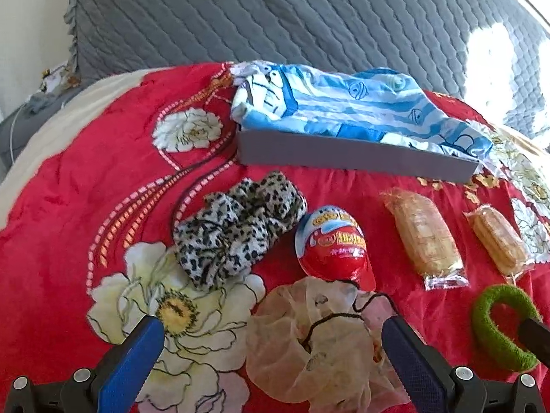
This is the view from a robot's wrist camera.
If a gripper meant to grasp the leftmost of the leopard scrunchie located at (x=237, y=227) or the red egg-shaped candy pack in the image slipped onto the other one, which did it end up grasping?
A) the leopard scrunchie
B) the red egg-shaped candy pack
B
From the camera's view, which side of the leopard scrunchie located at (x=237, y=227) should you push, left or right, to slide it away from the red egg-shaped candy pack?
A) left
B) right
B
